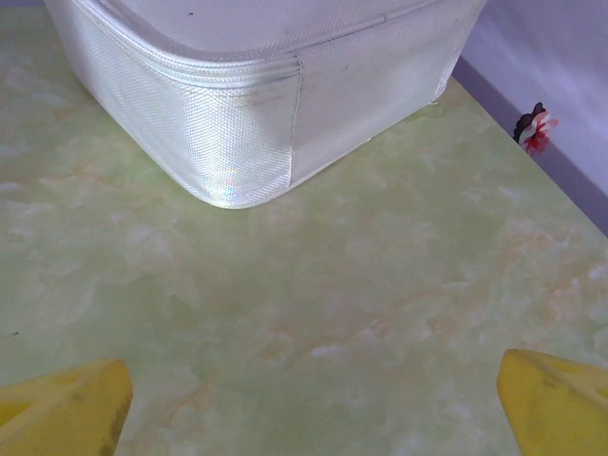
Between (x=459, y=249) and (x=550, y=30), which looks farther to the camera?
(x=550, y=30)

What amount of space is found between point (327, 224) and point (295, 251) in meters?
0.03

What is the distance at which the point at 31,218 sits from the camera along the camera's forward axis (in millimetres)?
200

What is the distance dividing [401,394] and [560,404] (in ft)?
0.35

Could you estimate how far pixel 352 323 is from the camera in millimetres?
188

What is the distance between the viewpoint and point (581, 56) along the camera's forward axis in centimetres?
28.3

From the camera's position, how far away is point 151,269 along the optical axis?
0.19m

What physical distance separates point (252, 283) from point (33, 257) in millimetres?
112

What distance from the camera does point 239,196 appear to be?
209mm

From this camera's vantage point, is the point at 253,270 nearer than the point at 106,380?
No

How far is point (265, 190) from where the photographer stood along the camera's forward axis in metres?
0.22

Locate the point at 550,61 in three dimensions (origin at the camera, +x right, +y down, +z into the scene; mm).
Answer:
(204, -140, 305)

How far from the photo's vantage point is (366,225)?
22.5 centimetres

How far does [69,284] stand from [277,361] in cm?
11.0

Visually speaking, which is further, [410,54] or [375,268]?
[410,54]

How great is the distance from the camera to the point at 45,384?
0.251 ft

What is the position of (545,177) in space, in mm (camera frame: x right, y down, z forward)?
(177, -38, 271)

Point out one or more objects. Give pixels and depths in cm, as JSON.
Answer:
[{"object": "flat white rounded box", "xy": [237, 95], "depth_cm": 15.8}]
